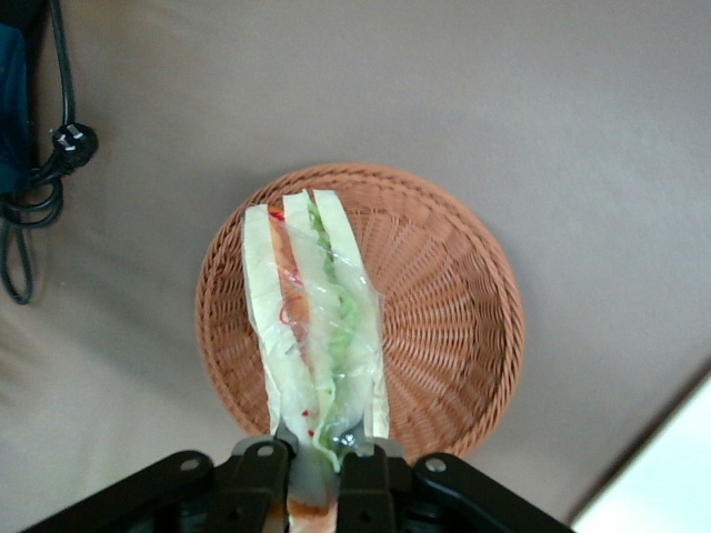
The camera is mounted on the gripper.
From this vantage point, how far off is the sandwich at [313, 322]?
The distance between the lens and the sandwich at [313, 322] is 15.8 cm.
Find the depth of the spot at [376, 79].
Looking through the camera, the spot at [376, 79] is about 38.1 cm away.
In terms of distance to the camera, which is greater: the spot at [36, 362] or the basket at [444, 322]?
Ranking the spot at [36, 362] and the basket at [444, 322] by depth, the farther comes out as the spot at [36, 362].
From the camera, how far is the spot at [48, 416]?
From the viewpoint of this photo, the spot at [48, 416] is 54.2 cm away.
